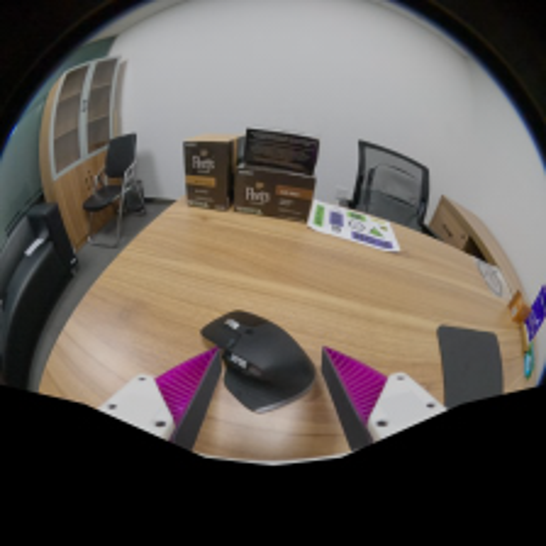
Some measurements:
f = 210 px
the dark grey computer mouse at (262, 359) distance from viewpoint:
17.2 cm
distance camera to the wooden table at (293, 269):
31.5 cm
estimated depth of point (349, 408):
8.4 cm
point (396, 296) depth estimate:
29.7 cm
